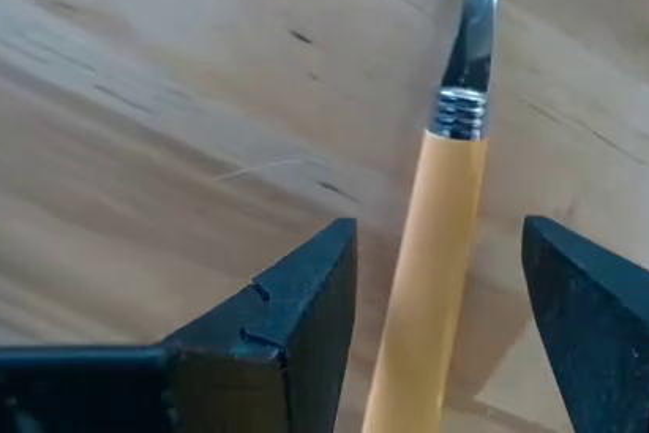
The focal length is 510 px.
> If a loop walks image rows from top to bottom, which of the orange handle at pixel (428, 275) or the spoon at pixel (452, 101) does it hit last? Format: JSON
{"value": "the orange handle"}
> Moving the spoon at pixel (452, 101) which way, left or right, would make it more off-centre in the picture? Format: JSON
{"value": "right"}
